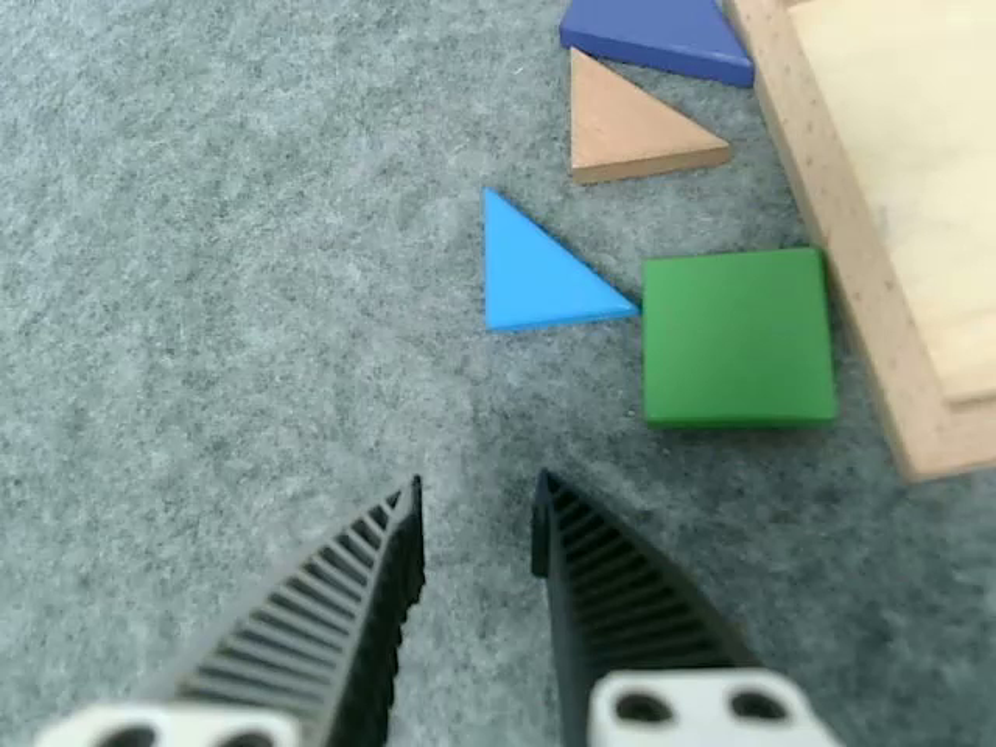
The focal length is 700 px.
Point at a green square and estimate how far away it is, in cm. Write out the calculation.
Location: (735, 322)
Endpoints: (728, 254), (742, 426)
Span in the image = sqrt((742 - 728)**2 + (426 - 254)**2) = 173 px
True span ~ 3.2 cm
Distance from the camera = focal length * true span / span in the image = 700 * 3.2 / 173 = 12.9 cm
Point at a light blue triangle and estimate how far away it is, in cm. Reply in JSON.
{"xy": [537, 287], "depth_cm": 14.4}
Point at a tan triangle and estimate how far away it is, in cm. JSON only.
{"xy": [627, 136], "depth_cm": 14.7}
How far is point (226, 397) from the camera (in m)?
0.160
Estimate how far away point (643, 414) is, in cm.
13.6
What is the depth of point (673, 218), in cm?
14.3
